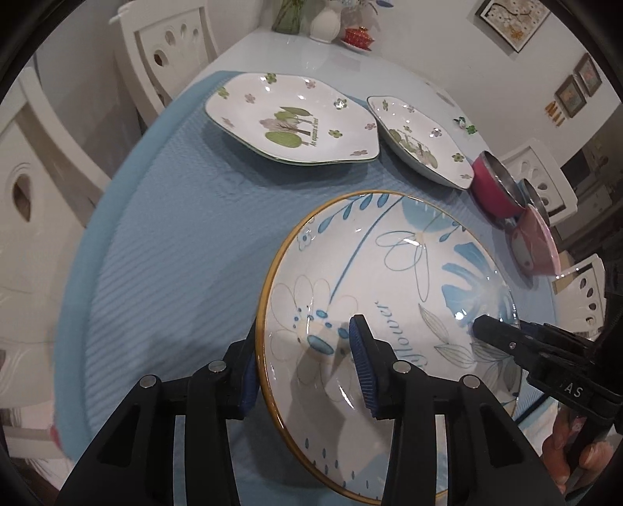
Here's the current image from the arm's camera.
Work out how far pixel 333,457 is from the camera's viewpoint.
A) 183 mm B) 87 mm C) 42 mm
B
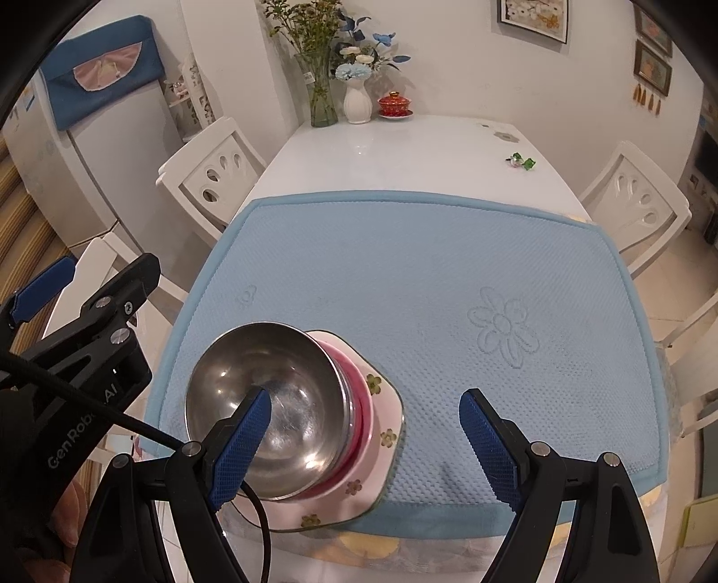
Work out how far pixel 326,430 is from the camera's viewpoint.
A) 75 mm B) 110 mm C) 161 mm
C
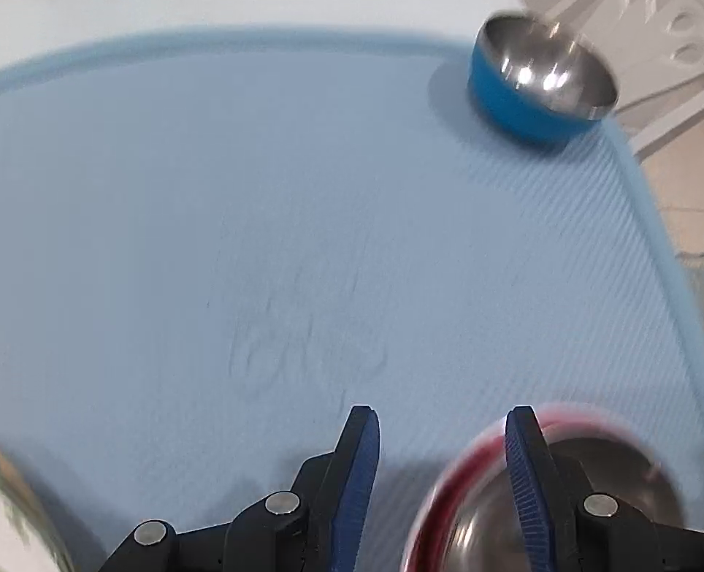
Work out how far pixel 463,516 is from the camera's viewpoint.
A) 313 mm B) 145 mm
B
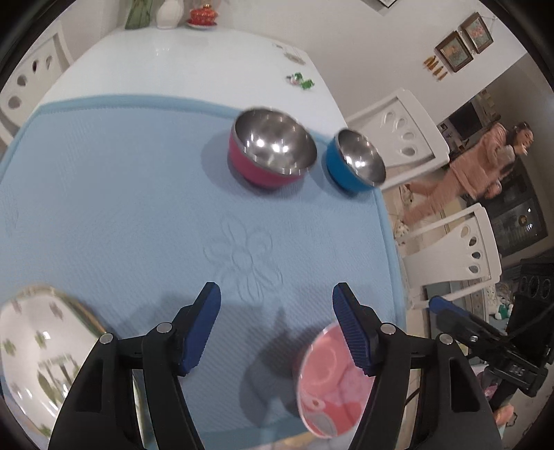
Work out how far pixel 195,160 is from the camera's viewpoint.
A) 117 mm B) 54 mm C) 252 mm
C
